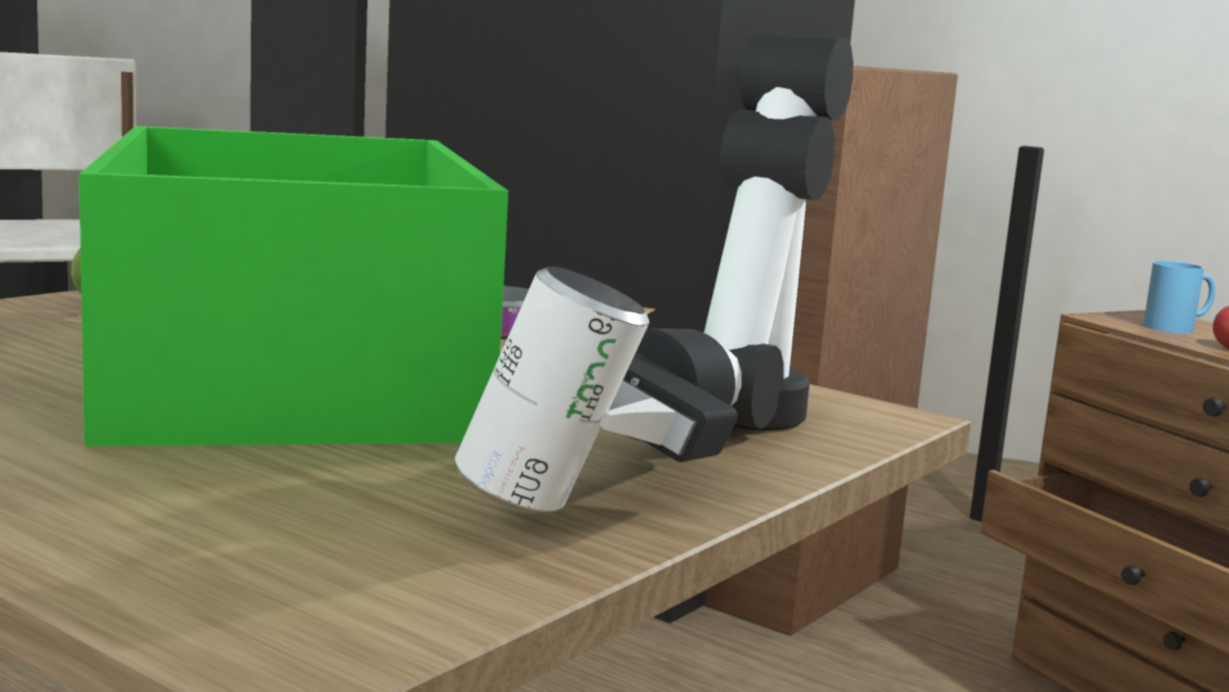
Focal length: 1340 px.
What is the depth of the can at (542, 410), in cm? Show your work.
Actual span ≈ 13.0 cm
Edge pixels: (501, 504), (599, 282)
Span in the image = √((599 - 501)² + (504 - 282)²) = 243 px
Distance = focal length × actual span / span in the image = 1340 × 13.0 / 243 = 71.7 cm
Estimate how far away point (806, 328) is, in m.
2.194
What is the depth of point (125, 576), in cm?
65.3
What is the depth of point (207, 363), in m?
0.847
